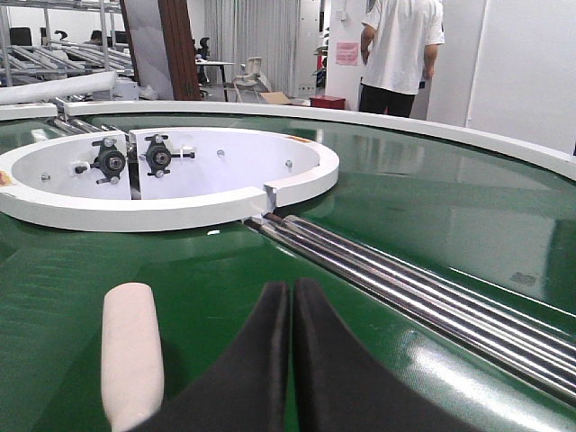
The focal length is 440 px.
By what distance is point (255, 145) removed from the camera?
43.84 inches

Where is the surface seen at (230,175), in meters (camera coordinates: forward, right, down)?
(1.145, -0.147, -0.069)

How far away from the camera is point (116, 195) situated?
1.05 m

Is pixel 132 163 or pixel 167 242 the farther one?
pixel 132 163

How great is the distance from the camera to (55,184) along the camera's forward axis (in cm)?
89.8

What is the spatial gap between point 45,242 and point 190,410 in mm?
575

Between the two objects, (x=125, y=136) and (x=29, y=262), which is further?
(x=125, y=136)

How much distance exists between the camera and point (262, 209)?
668 mm

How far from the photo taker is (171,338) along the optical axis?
39.8cm

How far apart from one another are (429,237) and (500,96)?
300.7 cm

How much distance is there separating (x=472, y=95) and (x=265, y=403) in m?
3.68

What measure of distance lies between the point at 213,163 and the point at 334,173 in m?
0.44

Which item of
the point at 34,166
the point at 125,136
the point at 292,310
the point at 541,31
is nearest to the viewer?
the point at 292,310

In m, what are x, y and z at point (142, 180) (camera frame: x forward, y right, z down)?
(1.087, -0.354, -0.052)

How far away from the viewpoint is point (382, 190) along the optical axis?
0.84m

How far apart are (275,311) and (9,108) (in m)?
1.49

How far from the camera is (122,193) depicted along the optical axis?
106.0 cm

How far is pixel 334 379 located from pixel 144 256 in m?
0.50

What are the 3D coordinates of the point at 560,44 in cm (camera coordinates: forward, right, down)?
(287.2, 175.4, -101.4)

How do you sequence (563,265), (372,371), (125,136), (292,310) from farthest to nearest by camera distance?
(125,136)
(563,265)
(292,310)
(372,371)

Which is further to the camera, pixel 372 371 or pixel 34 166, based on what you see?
pixel 34 166

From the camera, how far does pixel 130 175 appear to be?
106.6cm

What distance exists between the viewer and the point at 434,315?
1.465ft
